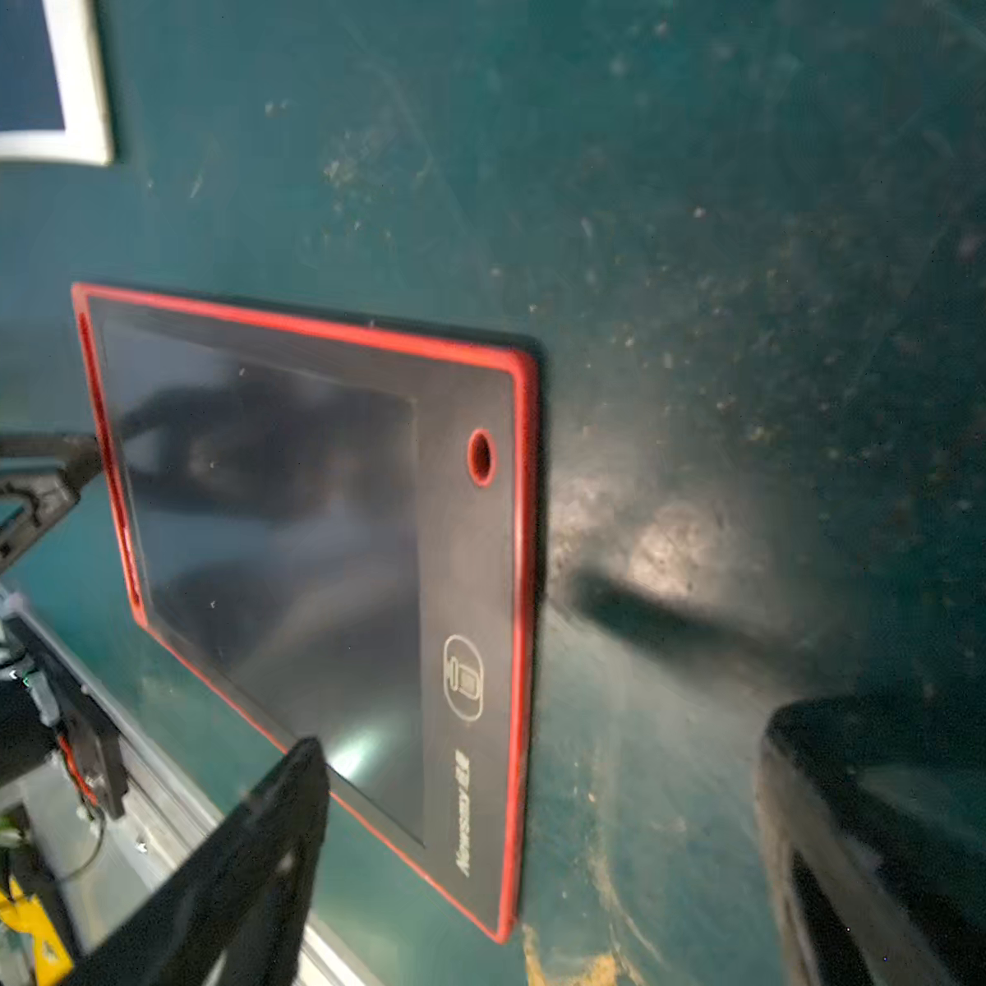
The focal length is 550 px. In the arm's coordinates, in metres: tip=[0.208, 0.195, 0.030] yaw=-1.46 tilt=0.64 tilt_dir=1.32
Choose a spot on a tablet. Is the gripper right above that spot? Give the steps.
Tablet: at (317, 453)
Spot straight below the gripper: (597, 705)
Offset right in the image ≈ -0.087 m
Offset up in the image ≈ 0.038 m
Image right, in the arm's axes = (cos(yaw), sin(yaw)) = (cos(-1.46), sin(-1.46)) = (0.111, -0.994)
Image up, in the arm's axes = (-sin(yaw), cos(yaw)) = (0.994, 0.111)
Move = offset right × image right + offset up × image up = -0.087 × (0.111, -0.994) + 0.038 × (0.994, 0.111) = (0.028, 0.091) m
New position = tip + move = (0.208, 0.195) + (0.028, 0.091) = (0.236, 0.286) m
Length of the move = √(0.028² + 0.091²) = 0.095 m
Lined up (within 0.02 m)? 0.095 ≥ 0.02, so no
